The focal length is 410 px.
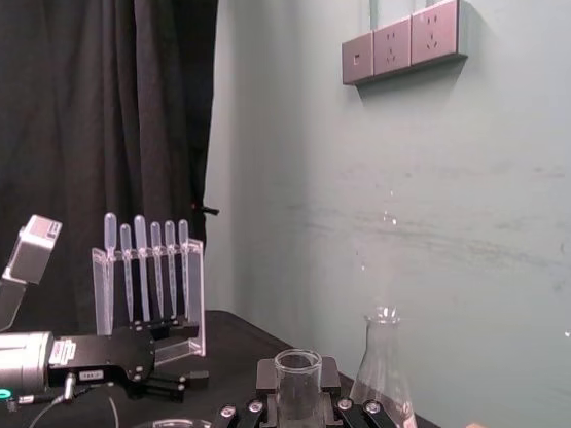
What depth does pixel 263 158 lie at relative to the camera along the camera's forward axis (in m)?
1.244

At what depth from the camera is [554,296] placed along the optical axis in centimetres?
63.3

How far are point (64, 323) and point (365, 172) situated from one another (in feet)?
3.109

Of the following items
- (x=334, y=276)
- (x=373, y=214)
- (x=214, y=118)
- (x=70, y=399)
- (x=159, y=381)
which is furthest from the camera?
(x=214, y=118)

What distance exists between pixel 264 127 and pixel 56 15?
0.639m

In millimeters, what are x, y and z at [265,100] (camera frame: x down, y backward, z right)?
(-337, -1213, -59)

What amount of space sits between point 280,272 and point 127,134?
0.581 m

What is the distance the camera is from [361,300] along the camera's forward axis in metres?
0.964

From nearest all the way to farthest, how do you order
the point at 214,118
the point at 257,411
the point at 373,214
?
the point at 257,411 < the point at 373,214 < the point at 214,118

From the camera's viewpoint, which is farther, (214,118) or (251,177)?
(214,118)

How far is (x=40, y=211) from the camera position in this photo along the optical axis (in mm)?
1093

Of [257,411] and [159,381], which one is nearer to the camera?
[257,411]

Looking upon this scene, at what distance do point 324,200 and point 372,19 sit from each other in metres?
0.422

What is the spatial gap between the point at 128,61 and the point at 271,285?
2.446 ft

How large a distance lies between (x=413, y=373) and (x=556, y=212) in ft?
1.435

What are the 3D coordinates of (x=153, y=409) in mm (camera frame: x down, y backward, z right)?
(259, -518, -174)

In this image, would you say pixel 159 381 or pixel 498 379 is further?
pixel 498 379

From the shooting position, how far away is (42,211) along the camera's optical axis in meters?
1.095

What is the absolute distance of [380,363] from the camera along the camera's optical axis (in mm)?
430

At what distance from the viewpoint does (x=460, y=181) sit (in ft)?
2.435

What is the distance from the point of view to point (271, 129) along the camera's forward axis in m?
1.201

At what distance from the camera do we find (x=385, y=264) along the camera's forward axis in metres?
0.897

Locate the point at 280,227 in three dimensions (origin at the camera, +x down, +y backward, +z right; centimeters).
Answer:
(4.2, -120.9, -1.6)
